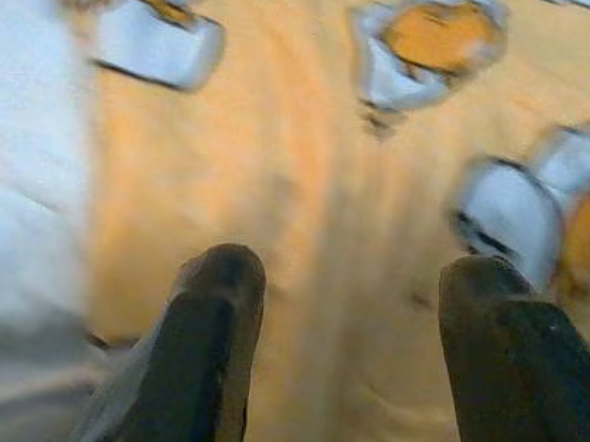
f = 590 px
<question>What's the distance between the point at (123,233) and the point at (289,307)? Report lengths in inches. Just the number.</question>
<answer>4.6</answer>
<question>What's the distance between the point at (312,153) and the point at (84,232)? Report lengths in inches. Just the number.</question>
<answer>6.1</answer>
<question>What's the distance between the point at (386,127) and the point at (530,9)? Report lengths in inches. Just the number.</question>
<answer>11.4</answer>
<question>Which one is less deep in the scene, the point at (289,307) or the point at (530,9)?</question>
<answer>point at (289,307)</answer>
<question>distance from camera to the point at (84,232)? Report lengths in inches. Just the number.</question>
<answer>14.2</answer>
